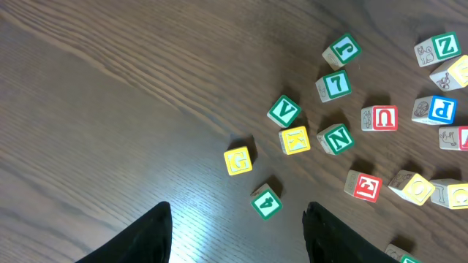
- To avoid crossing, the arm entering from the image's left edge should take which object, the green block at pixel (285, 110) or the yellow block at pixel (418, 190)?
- the green block
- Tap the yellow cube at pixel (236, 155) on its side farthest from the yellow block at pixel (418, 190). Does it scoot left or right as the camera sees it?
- right
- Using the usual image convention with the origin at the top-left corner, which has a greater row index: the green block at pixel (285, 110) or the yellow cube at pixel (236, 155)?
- the yellow cube
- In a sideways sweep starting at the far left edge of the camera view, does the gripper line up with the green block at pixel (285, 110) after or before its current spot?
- after
